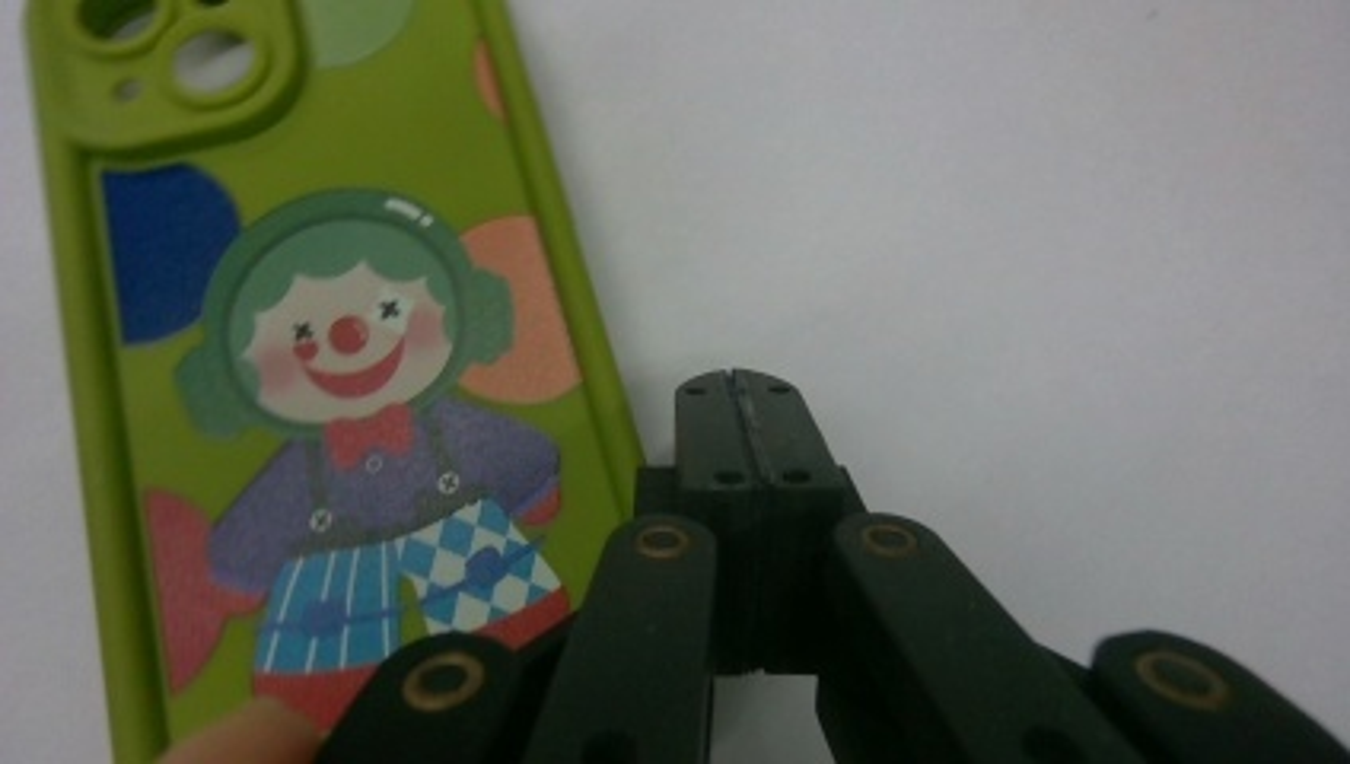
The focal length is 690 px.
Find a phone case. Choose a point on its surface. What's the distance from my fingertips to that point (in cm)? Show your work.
Where the fingertips would meet: pixel (733, 427), depth ≈ 11.4 cm
Phone case: pixel (358, 440), depth ≈ 10.9 cm
Ahead = object depth - fingertip depth = 10.9 - 11.4 = -0.5 cm
Right of the fingertips ≈ -6.0 cm
Down from the fingertips ≈ 0.2 cm
Distance = √(ahead² + right² + down²) = √((-0.5)² + (-6.0)² + 0.2²) = 6.0 cm
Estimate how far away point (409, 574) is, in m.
0.11
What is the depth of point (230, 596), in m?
0.10
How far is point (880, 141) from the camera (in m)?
0.13
